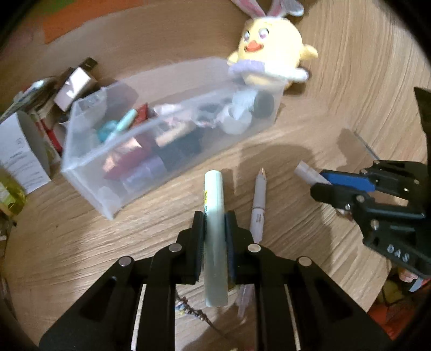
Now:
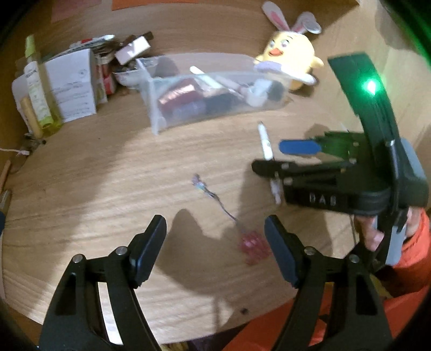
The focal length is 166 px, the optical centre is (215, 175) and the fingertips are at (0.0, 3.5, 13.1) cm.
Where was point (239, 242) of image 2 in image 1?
out of view
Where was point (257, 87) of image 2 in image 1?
[237, 106]
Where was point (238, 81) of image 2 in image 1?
[209, 104]
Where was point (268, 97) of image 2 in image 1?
[254, 116]
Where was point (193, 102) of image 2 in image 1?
[144, 162]
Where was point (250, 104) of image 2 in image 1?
[230, 132]
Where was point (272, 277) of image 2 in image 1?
out of view
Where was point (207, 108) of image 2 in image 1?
[167, 163]
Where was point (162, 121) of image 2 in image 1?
[110, 203]
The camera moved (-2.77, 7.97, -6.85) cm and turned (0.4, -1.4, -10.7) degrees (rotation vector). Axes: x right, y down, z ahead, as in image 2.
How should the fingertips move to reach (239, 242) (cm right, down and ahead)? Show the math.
In image 1: out of view, so can't triangulate
Depth by eye ≈ 13.2 cm
Right of the camera ≈ 2.1 cm
Down from the camera ≈ 5.7 cm
From the fingertips = (right, down, depth) - fingertips = (2.1, 5.7, 13.2) - (0.0, 3.5, 13.1) = (2.1, 2.2, 0.1) cm
Between the fingers? no
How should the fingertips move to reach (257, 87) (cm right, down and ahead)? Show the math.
In image 1: (237, 106)
Lens distortion: too large to triangulate
Depth by eye ≈ 23.4 cm
Right of the camera ≈ 6.8 cm
Down from the camera ≈ -14.1 cm
From the fingertips = (right, down, depth) - fingertips = (6.8, -14.1, 23.4) - (0.0, 3.5, 13.1) = (6.8, -17.6, 10.3) cm
Between the fingers? no
